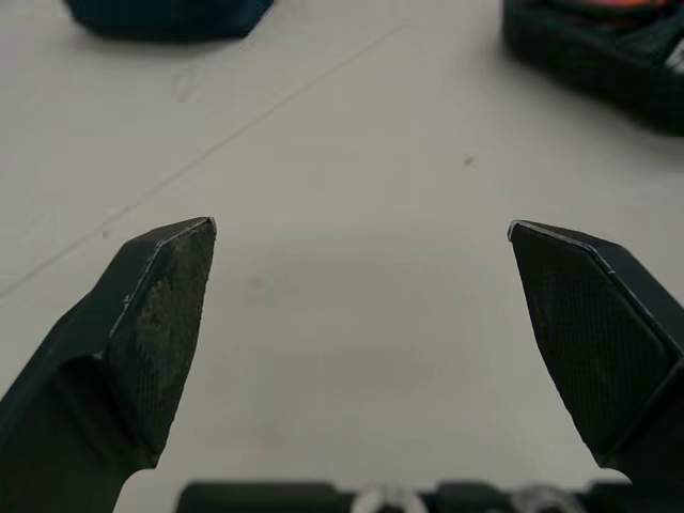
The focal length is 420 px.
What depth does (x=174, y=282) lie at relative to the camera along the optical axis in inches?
2.90

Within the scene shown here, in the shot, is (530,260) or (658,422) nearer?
(658,422)

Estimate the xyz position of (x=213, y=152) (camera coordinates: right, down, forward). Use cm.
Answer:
(-8.9, -7.1, 29.0)

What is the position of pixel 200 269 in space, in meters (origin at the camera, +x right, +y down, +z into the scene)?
(-0.030, 0.003, 0.089)

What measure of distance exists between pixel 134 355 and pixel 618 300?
0.072 m

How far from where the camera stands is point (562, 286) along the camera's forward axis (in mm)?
78

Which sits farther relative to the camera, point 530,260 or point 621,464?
point 530,260

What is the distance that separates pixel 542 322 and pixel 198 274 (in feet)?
0.235

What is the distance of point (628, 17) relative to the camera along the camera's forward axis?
24.1cm

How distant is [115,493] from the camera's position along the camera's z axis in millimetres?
63

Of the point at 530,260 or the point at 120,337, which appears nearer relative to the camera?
the point at 120,337

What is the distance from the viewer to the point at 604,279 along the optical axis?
2.61 inches

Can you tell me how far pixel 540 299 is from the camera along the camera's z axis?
0.087m

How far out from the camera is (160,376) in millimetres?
68

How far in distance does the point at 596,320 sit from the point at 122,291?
0.074 meters

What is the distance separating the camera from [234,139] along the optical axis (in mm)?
294

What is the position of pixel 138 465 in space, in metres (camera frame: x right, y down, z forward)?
(-0.033, 0.034, 0.068)

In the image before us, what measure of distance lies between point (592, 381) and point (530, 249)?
1.24 inches

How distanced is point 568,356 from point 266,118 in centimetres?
27.3

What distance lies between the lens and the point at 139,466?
6.8 cm
